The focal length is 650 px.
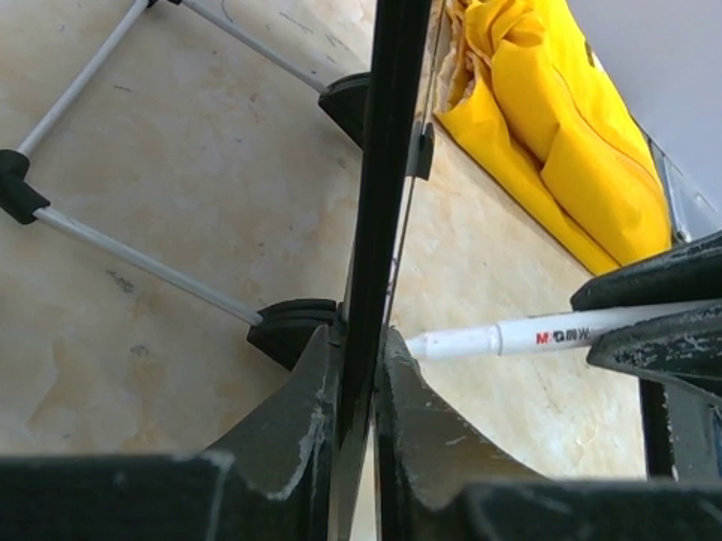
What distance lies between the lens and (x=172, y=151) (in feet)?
0.862

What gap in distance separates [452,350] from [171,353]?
0.322 ft

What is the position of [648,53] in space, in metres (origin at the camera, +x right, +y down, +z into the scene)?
(0.337, -0.255, 0.752)

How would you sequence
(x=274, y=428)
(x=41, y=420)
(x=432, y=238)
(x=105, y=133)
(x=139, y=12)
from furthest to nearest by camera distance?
1. (x=432, y=238)
2. (x=139, y=12)
3. (x=105, y=133)
4. (x=41, y=420)
5. (x=274, y=428)

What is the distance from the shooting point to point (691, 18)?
0.716 metres

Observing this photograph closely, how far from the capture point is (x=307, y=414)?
0.100 m

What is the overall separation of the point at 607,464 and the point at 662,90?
56.6 cm

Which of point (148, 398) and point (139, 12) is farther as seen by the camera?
point (139, 12)

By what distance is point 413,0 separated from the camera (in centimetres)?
7.2

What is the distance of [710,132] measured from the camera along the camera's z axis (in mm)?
792

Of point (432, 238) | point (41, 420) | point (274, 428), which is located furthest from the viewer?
point (432, 238)

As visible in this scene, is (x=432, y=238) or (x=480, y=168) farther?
(x=480, y=168)

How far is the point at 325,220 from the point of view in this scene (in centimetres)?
30.9

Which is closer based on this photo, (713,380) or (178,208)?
(713,380)

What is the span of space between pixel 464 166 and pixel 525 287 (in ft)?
0.300

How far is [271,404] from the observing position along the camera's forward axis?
0.106 m

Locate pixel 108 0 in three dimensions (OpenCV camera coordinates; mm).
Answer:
(-112, -119, 281)

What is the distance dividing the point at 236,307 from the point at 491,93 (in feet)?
0.902

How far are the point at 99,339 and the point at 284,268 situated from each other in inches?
3.53

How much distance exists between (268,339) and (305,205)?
89 millimetres

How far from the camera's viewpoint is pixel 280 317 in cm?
23.6

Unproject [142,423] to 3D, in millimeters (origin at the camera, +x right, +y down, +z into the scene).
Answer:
(-68, 47, 199)

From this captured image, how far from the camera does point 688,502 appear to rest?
33mm
